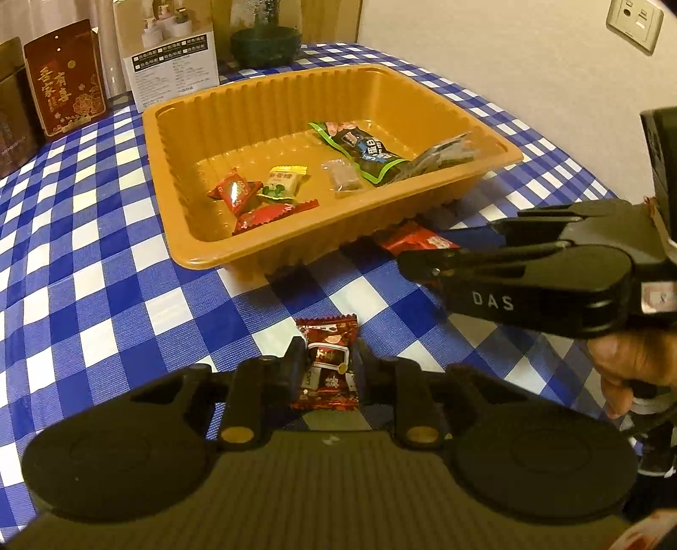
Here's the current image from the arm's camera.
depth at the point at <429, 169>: 7.6 in
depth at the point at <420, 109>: 11.4 in
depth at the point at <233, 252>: 5.2 in
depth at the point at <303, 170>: 10.0 in
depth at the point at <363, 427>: 5.9 in
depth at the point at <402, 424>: 2.5 in
